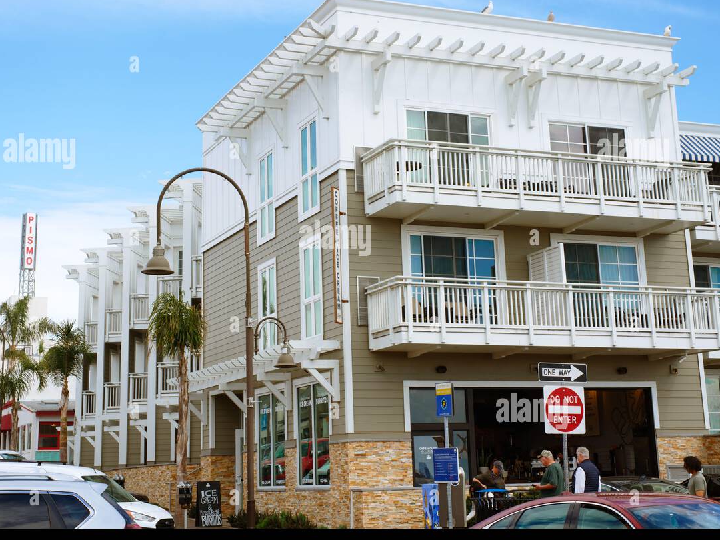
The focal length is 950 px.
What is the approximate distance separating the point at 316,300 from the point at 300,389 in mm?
2549

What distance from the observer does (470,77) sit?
25.0 meters

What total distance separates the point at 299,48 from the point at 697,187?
36.3 ft

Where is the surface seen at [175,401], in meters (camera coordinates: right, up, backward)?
(-6.83, -4.85, -34.93)

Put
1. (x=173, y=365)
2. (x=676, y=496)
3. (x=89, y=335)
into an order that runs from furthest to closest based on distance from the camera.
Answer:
(x=89, y=335), (x=173, y=365), (x=676, y=496)

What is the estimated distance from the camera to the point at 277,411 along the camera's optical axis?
85.1ft

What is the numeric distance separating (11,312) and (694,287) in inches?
1539

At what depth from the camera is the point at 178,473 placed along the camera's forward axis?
92.9 ft

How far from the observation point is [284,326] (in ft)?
84.2

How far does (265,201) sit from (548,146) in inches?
321

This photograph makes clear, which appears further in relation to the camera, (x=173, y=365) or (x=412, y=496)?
(x=173, y=365)

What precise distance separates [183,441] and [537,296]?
473 inches

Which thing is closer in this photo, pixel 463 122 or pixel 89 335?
pixel 463 122

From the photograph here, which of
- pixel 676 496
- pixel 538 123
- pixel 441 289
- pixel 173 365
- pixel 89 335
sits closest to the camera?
pixel 676 496

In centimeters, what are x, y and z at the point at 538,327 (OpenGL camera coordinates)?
(422, -135, -2256)

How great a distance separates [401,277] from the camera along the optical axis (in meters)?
21.4

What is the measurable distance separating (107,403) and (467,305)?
82.7 feet

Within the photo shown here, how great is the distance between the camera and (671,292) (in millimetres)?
23978

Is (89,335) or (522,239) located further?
(89,335)

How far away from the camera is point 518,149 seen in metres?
23.7

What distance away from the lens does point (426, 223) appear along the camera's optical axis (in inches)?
930

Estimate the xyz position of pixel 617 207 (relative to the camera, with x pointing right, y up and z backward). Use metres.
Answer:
(6.51, 1.59, -24.10)

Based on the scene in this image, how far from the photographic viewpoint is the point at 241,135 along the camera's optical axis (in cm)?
2857
